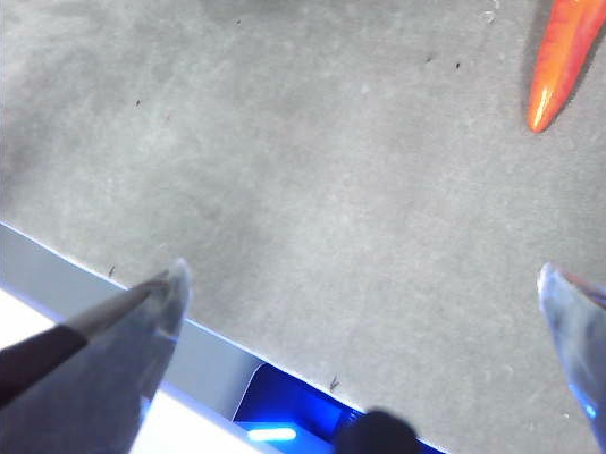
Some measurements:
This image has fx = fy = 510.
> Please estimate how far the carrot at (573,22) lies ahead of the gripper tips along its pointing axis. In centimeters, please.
About 24.1 cm.
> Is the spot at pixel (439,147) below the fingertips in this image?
No.
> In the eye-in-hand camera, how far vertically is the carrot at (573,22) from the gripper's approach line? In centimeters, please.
Up by 4.7 cm.
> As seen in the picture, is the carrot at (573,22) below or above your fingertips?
Above.
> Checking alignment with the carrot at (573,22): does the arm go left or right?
Right.
